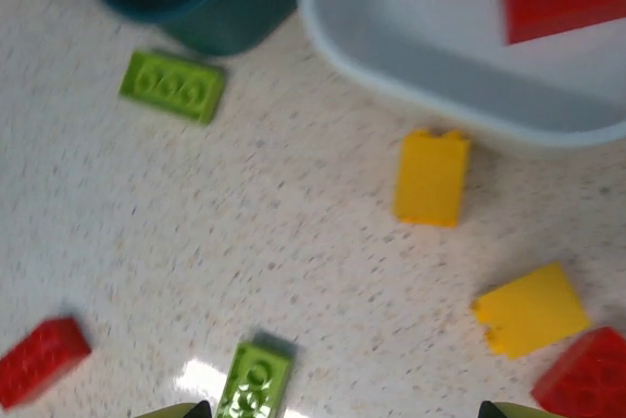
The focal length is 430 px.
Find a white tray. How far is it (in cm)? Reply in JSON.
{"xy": [590, 86], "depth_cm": 21.0}
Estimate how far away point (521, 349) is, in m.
0.188
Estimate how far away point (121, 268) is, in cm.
27.9
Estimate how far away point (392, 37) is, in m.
0.235
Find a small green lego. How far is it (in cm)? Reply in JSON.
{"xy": [185, 87], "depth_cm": 25.7}
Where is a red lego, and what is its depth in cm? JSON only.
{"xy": [598, 383], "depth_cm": 18.8}
